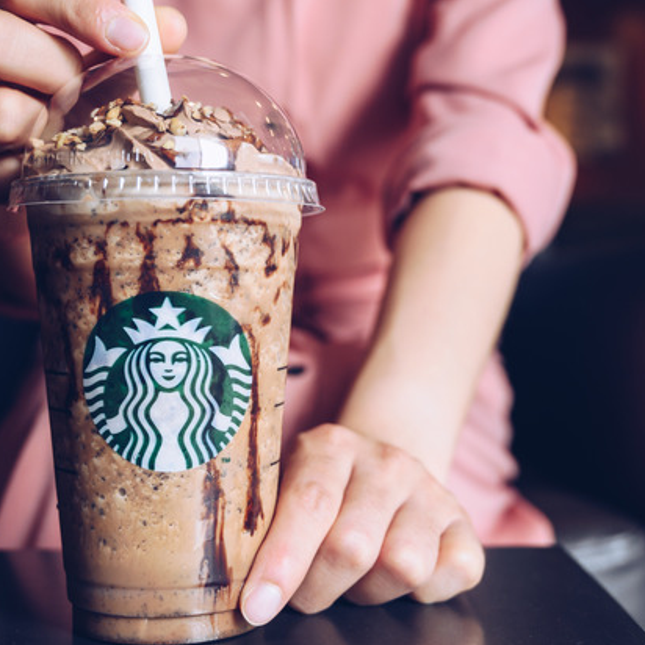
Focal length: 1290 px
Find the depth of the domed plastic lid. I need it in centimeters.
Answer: ~42.2 cm.
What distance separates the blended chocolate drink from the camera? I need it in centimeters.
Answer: ~41.3 cm.
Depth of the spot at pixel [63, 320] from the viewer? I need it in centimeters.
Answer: ~42.6 cm.
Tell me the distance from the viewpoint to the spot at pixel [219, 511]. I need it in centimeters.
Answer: ~43.0 cm.
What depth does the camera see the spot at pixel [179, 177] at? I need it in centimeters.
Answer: ~41.5 cm.
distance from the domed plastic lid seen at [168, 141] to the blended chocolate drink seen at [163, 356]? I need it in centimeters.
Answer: ~7.1 cm.
